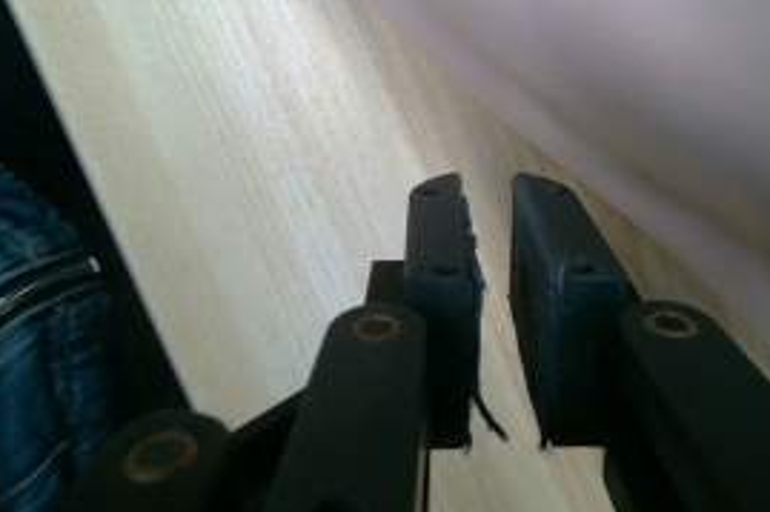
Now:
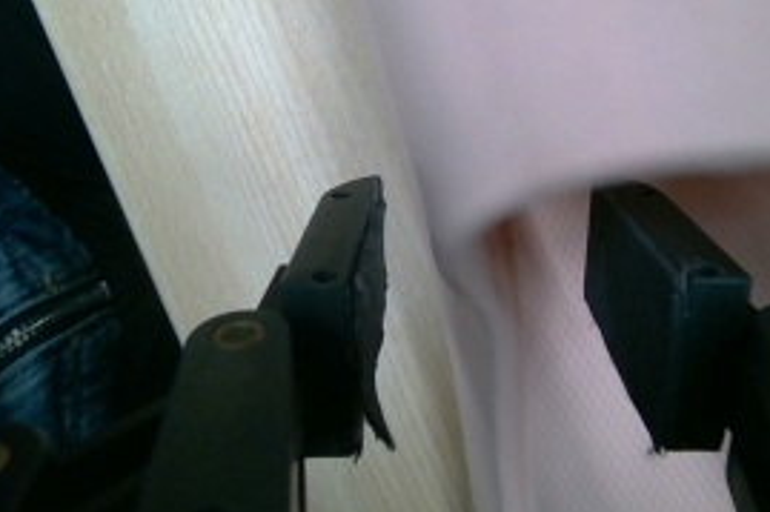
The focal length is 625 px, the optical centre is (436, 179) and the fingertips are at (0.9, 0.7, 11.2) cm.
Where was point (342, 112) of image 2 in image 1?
[315, 127]
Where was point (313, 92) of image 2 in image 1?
[287, 109]
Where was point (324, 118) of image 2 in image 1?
[298, 133]
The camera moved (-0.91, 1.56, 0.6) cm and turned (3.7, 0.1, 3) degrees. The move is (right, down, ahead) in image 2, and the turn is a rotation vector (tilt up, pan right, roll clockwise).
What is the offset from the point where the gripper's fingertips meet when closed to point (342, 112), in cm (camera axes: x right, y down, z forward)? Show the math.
Same point in image 1: (315, 127)
Lens distortion: small
Corrected for the turn = (315, 127) rotated by (-3.7, -0.1, -3) degrees = (313, 174)
Parallax in y = 174 - 112 = 62 px
Pixels from centre = 174 - 179 = -5 px
Depth = (focal length · move down - pixels from centre · move ahead) / parallax = (625 · 1.56 - (-5) · 0.6) / 62 = (975 - (-3)) / 62 = 978 / 62 = 15.8 cm
Right of the camera = (x - centre x) · depth / focal length = (342 - 436) · 15.8 / 625 = -2.4 cm
Down from the camera = (y - centre y) · depth / focal length = (112 - 179) · 15.8 / 625 = -1.7 cm
Offset = (right, down, depth) - fingertips = (-2.4, -1.7, 15.8) - (0.9, 0.7, 11.2) = (-3.3, -2.4, 4.6) cm
Would closing now pinch that exact spot? no
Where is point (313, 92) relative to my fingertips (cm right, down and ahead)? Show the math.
Same point in image 1: (287, 109)
Lens distortion: small
Corrected for the turn = (287, 109) rotated by (-3.7, -0.1, -3) degrees = (284, 157)
Parallax in y = 157 - 92 = 65 px
Pixels from centre = 157 - 179 = -22 px
Depth = (focal length · move down - pixels from centre · move ahead) / parallax = (625 · 1.56 - (-22) · 0.6) / 65 = (975 - (-13.2)) / 65 = 988.2 / 65 = 15.2 cm
Right of the camera = (x - centre x) · depth / focal length = (313 - 436) · 15.2 / 625 = -3.0 cm
Down from the camera = (y - centre y) · depth / focal length = (92 - 179) · 15.2 / 625 = -2.1 cm
Offset = (right, down, depth) - fingertips = (-3.0, -2.1, 15.2) - (0.9, 0.7, 11.2) = (-3.9, -2.8, 4.0) cm
Would closing now pinch that exact spot? no
